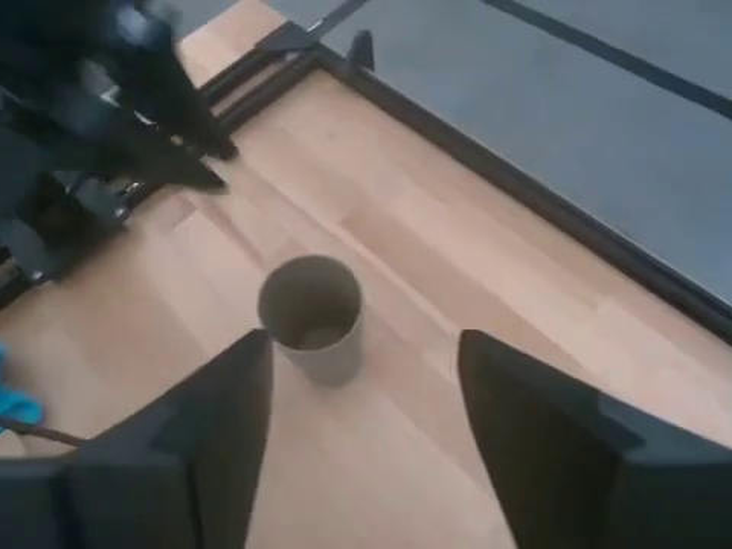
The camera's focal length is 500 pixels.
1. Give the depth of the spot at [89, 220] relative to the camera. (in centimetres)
About 52.6 centimetres.
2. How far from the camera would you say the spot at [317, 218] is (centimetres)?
About 53.7 centimetres.
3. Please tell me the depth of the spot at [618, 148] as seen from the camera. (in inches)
About 64.9 inches.
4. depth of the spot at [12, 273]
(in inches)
About 19.8 inches.
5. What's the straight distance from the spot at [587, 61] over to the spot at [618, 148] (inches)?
About 15.7 inches.
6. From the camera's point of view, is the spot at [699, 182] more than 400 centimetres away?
No.
